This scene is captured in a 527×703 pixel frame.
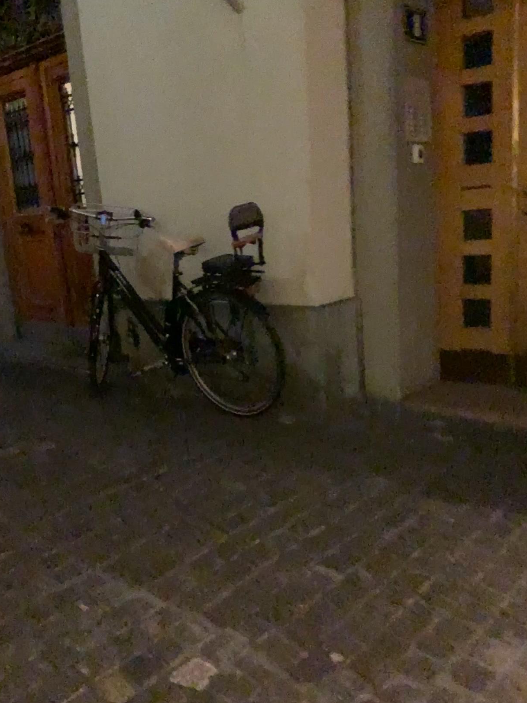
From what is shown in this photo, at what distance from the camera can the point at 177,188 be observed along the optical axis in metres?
3.85

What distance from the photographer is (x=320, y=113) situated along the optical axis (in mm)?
3222

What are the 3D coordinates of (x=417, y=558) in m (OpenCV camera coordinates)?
(0.50, 0.67, 2.21)

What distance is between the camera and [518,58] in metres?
3.29

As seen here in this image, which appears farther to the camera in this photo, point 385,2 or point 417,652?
point 385,2

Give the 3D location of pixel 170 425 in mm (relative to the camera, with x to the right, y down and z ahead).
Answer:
(-478, 380, 3522)

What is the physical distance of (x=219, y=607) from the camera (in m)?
2.00

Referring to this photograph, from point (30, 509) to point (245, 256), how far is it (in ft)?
5.17

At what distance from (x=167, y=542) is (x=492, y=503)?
1193 mm

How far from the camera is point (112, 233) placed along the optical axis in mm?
4123

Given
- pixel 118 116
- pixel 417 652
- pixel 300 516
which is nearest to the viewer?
pixel 417 652

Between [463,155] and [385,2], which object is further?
[463,155]

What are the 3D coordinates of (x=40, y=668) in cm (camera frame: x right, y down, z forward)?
(-59, 83, 178)

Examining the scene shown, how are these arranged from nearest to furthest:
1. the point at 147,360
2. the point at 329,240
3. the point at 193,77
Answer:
1. the point at 329,240
2. the point at 193,77
3. the point at 147,360

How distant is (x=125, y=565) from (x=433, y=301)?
225 cm

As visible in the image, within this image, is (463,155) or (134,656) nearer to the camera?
(134,656)

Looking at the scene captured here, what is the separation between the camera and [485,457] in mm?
2923

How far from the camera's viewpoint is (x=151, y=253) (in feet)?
12.3

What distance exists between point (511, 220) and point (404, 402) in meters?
1.05

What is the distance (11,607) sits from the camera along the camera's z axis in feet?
6.76

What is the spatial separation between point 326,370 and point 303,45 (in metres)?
1.53

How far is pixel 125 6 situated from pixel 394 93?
65.2 inches

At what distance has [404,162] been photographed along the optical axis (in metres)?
3.42
